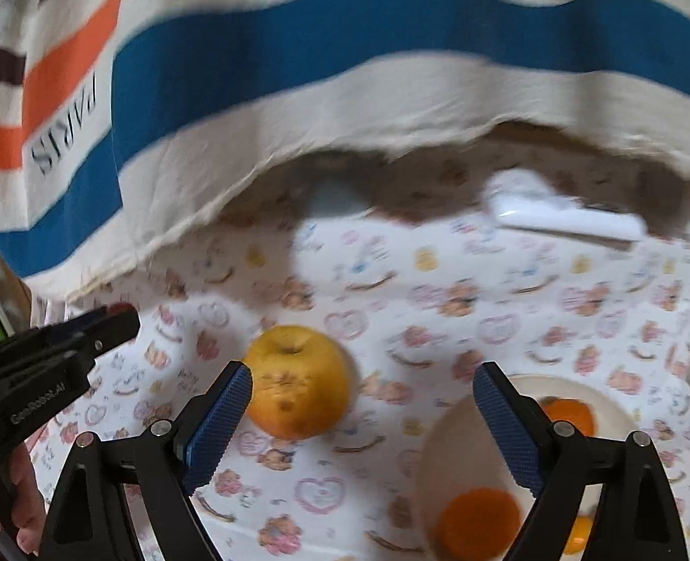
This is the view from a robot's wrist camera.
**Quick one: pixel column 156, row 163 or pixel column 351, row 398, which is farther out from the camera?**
For pixel column 351, row 398 versus pixel column 156, row 163, the deeper object is pixel column 351, row 398.

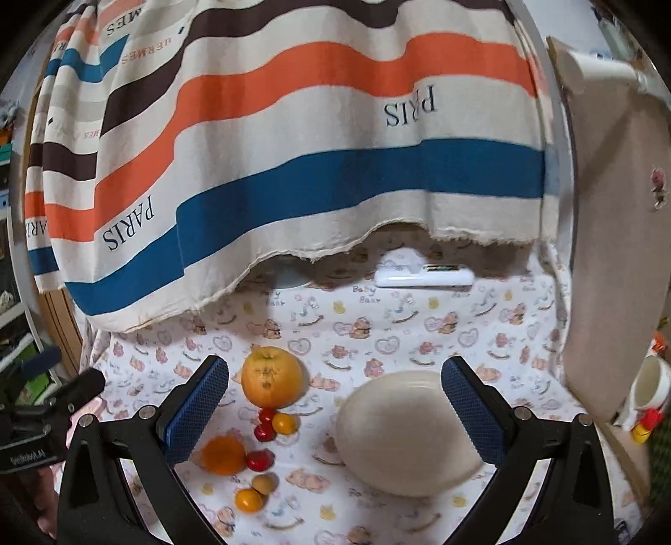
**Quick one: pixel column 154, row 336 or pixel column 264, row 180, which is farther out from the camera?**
For pixel column 264, row 180 versus pixel column 154, row 336, the deeper object is pixel column 154, row 336.

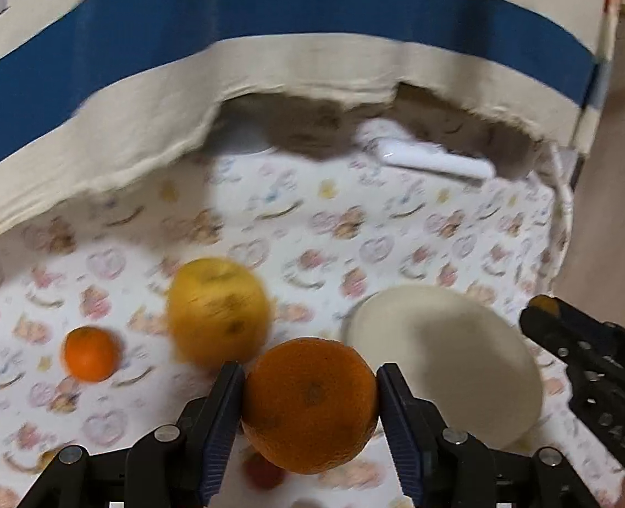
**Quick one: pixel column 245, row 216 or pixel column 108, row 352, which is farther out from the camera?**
For pixel column 108, row 352 versus pixel column 245, row 216, the deeper object is pixel column 245, row 216.

